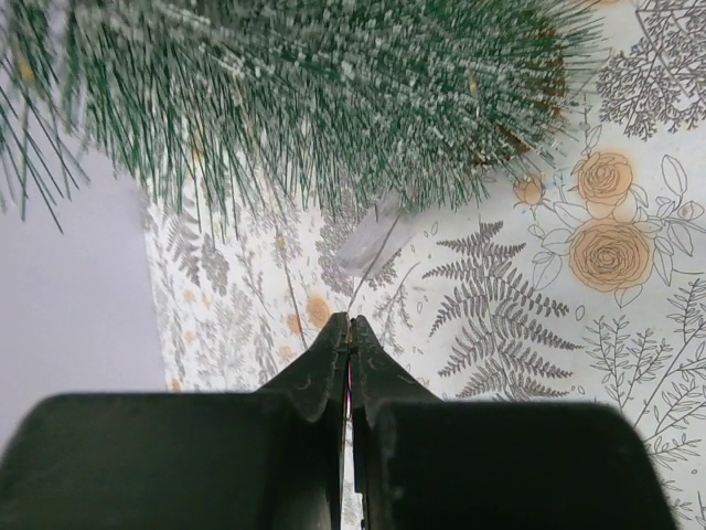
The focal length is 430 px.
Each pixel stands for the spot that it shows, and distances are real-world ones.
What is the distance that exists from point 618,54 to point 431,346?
0.681 ft

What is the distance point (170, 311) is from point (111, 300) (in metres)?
0.08

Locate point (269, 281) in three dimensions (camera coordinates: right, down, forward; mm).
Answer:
(-86, 12, 435)

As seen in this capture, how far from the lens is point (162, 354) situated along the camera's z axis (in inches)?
25.07

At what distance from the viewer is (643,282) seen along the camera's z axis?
0.22m

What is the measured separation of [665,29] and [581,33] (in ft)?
0.12

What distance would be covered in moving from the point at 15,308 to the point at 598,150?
2.019 ft

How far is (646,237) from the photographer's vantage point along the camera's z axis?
8.58 inches

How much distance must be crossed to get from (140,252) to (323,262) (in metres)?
0.37

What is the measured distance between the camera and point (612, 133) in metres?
0.22

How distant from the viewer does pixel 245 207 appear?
443mm

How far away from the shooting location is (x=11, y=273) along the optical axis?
50.6 cm

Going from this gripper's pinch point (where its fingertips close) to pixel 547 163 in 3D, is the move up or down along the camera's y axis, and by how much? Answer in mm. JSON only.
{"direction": "up", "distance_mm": 79}

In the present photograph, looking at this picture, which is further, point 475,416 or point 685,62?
point 685,62

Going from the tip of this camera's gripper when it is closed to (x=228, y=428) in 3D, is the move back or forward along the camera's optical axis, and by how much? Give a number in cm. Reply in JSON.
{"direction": "back", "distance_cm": 11.7}

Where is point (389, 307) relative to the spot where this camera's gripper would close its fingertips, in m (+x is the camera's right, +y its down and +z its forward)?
(0.029, 0.011, 0.187)

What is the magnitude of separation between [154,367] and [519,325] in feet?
1.82

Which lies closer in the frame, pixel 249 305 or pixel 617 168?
pixel 617 168

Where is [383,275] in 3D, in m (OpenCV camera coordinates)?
(0.022, 0.005, 0.336)

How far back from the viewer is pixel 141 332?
62.1 centimetres

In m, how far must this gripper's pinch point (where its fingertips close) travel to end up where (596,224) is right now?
0.16

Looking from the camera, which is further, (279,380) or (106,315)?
(106,315)

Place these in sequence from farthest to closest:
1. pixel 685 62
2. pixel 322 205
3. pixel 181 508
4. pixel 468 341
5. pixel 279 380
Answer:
pixel 322 205, pixel 468 341, pixel 685 62, pixel 279 380, pixel 181 508

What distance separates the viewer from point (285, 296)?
0.42 meters

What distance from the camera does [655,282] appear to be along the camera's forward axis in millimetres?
218

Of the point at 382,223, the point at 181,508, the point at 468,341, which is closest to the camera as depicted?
the point at 181,508

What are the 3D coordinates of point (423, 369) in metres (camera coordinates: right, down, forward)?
(0.052, 0.075, 0.324)
